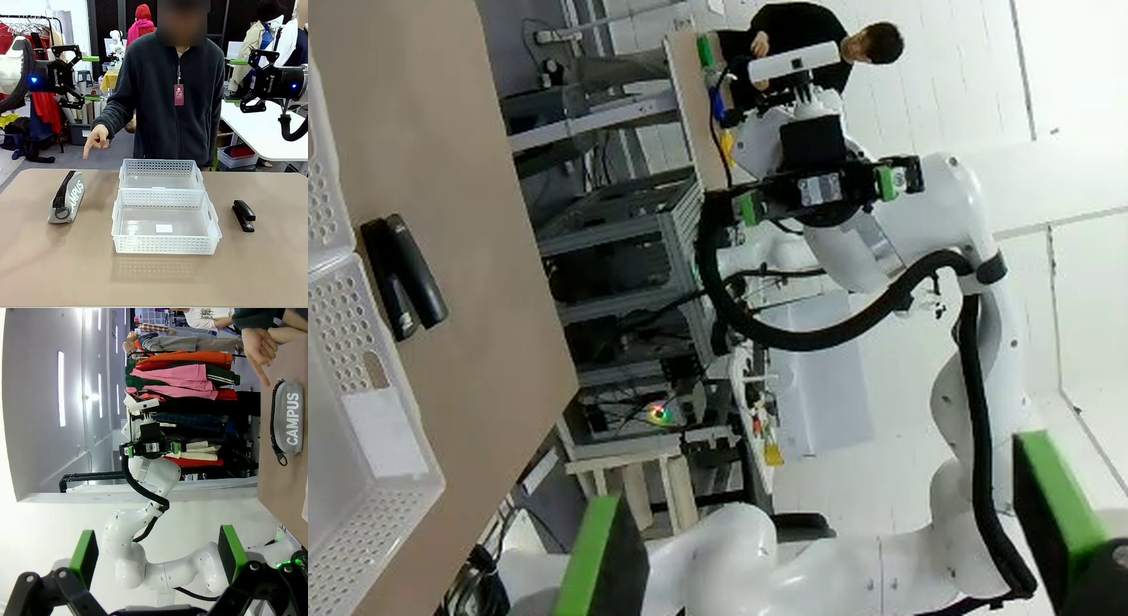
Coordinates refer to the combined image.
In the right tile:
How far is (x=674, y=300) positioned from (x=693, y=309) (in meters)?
0.12

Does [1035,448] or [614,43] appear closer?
[1035,448]

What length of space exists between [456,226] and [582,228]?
202.1 centimetres

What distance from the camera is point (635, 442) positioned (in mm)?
2730

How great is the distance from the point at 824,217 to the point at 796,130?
78mm

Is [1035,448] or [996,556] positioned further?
[996,556]

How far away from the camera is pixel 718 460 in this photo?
3.22m

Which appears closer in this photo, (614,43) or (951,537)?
(951,537)

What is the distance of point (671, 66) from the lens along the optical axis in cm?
226.7

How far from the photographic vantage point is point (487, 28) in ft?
9.14

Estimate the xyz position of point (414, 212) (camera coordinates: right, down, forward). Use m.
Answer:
(-0.332, -0.099, 0.713)

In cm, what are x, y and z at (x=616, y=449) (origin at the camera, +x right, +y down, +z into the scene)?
(-41.0, 56.0, 274.7)

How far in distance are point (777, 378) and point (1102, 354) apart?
120.16 inches

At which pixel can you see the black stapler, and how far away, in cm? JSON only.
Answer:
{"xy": [403, 277], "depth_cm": 63.1}

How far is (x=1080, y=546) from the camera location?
96mm

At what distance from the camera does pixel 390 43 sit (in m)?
0.69

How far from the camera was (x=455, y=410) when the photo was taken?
72.6 centimetres

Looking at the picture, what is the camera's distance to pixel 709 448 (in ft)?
10.42
